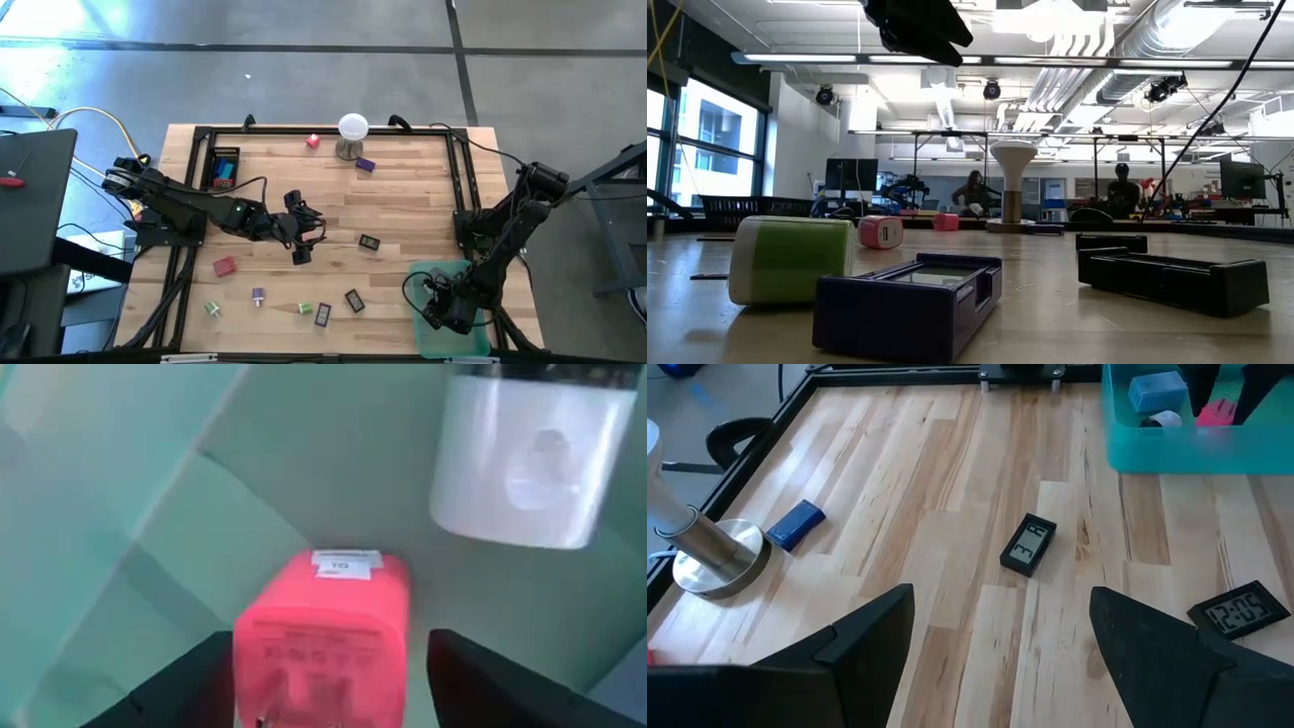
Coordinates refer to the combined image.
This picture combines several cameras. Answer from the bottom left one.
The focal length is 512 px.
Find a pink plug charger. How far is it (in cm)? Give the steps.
Position in the image: (322, 649)
Opposite edges: (234, 652), (405, 658)
Size in the image = √((405 − 234)² + (658 − 652)²) = 171 px
Actual size ≈ 3.2 cm
Depth = focal length × actual size / size in the image = 512 × 3.2 / 171 = 9.6 cm
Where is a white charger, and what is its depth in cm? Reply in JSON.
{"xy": [535, 445], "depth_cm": 8.2}
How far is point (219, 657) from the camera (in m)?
0.090
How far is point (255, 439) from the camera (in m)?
0.127
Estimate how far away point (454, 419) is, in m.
0.089
